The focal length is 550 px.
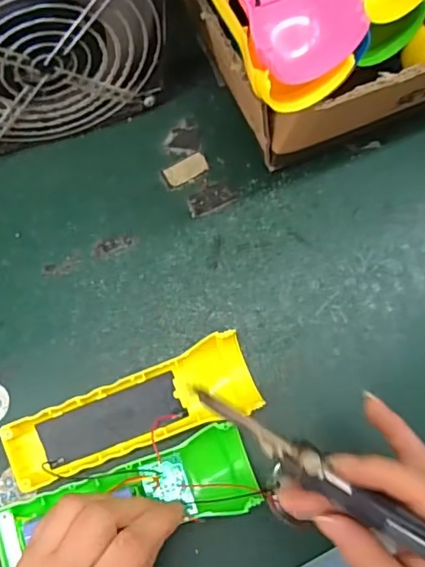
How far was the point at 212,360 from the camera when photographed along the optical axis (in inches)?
13.46

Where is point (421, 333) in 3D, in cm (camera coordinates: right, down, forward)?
(13.5, 3.4, 37.1)

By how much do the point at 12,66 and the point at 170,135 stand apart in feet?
0.398

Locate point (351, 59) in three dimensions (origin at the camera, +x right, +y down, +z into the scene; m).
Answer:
(0.067, -0.108, 0.289)

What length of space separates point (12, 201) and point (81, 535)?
23.0 cm

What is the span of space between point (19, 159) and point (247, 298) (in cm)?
18.8

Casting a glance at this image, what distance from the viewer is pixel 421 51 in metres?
0.358

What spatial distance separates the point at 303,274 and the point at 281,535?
167 mm

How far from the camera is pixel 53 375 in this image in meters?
0.347

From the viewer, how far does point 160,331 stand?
14.09 inches

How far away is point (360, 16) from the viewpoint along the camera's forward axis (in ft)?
0.891

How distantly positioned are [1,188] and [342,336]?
25.3 cm

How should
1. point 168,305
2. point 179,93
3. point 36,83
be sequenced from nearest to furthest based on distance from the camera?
point 36,83, point 168,305, point 179,93

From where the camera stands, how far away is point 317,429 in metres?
0.348

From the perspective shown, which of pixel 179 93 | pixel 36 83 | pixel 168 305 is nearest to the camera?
pixel 36 83

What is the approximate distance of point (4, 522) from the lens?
306mm

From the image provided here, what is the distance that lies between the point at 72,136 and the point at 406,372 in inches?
10.96

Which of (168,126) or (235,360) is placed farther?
(168,126)

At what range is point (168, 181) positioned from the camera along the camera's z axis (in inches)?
15.16

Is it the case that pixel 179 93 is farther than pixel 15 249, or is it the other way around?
pixel 179 93

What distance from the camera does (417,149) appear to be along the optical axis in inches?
15.86

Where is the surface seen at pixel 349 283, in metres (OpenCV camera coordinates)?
(0.089, 0.002, 0.374)

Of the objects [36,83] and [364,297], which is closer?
[36,83]
